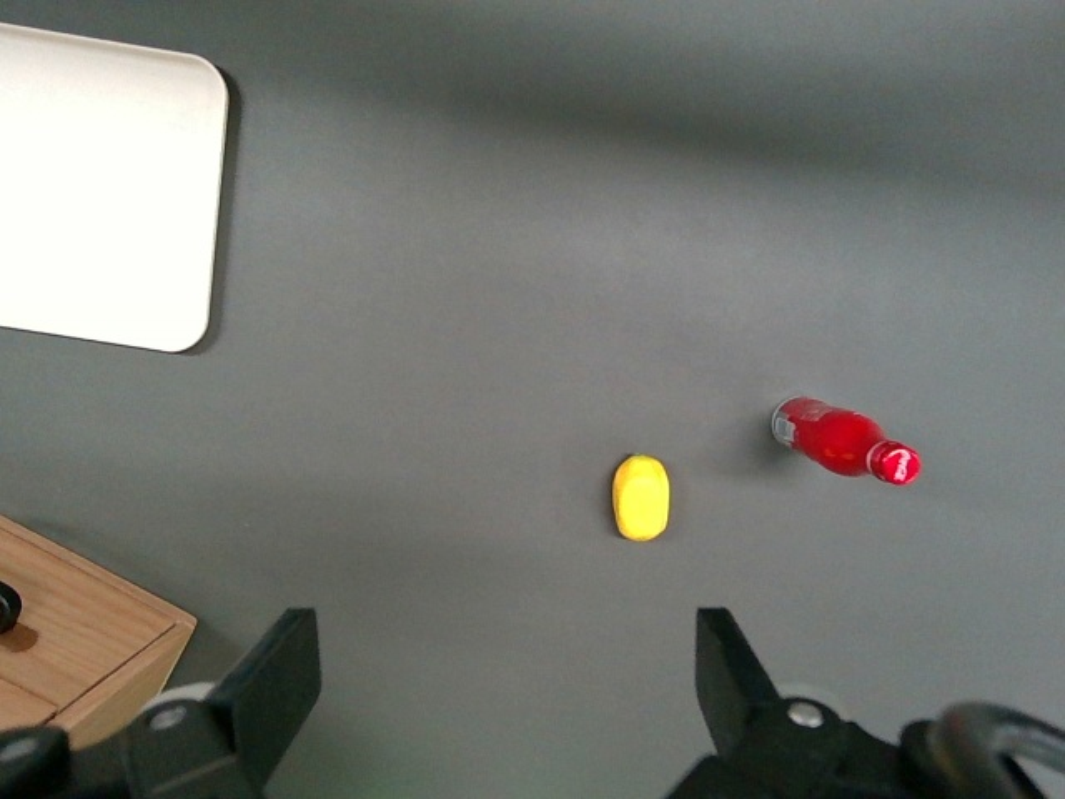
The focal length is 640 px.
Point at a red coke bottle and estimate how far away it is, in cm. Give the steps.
Pixel: (834, 436)
Opposite edges: (834, 472), (858, 413)
Apparent size = √((858 - 834)² + (472 - 413)²) = 64 px
Actual size ≈ 4.9 cm
Depth = focal length × actual size / apparent size = 640 × 4.9 / 64 = 49.0 cm
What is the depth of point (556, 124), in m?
0.58
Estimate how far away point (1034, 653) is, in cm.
63.6
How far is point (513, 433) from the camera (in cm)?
61.0
